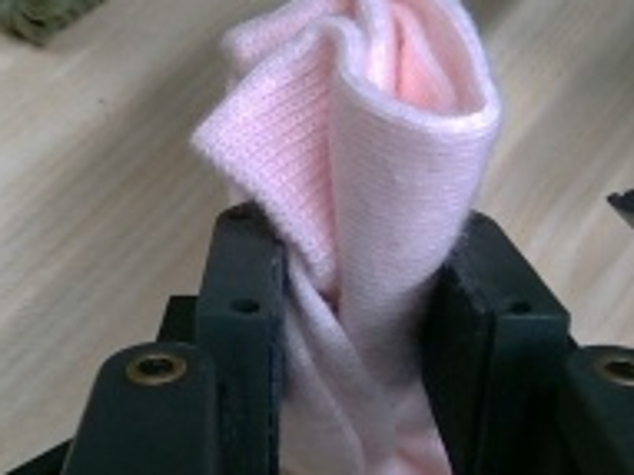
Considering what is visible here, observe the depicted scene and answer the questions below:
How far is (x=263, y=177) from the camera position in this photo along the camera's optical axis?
0.094 metres

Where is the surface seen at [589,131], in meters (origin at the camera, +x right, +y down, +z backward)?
(0.068, -0.026, -0.182)

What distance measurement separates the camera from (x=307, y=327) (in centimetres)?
9.7

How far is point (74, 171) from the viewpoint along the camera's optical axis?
0.130m

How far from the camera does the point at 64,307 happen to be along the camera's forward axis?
0.122 meters

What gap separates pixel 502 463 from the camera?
0.085m

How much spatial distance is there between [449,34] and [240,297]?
4.0 cm

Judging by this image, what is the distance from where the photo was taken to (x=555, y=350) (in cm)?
8.1

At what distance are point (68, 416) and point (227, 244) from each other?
0.046 meters

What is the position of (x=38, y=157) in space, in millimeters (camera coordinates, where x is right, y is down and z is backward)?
(-50, -14, -128)

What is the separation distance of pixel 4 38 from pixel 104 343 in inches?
2.36

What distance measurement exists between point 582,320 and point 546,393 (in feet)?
0.285

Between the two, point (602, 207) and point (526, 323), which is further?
point (602, 207)

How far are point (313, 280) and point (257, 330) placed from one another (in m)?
0.019

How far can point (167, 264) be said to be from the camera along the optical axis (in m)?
0.131

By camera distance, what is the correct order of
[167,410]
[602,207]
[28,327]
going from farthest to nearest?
[602,207] > [28,327] > [167,410]

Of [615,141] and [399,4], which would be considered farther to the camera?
[615,141]

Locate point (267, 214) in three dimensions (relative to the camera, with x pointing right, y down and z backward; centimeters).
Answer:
(-0.7, -0.3, -9.6)

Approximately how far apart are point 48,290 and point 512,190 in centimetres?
10.3

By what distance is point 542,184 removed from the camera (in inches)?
6.72

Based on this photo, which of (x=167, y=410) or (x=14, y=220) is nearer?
(x=167, y=410)

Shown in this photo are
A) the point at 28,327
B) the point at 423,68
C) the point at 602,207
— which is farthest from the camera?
the point at 602,207

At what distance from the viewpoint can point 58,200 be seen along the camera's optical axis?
127 mm
